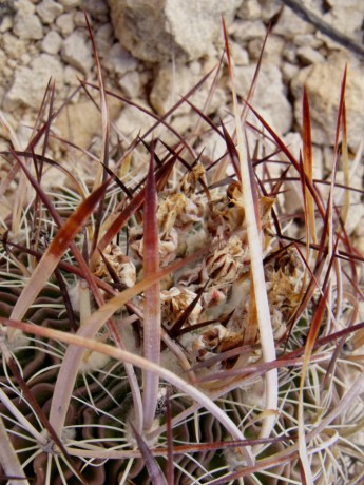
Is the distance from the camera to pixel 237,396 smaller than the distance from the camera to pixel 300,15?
Yes.
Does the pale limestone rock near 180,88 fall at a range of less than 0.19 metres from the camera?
No.
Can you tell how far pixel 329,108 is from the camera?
Around 0.281 metres.
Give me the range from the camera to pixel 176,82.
It's 0.275 metres away.
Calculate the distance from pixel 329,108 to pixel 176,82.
Somewhere around 0.042 metres.
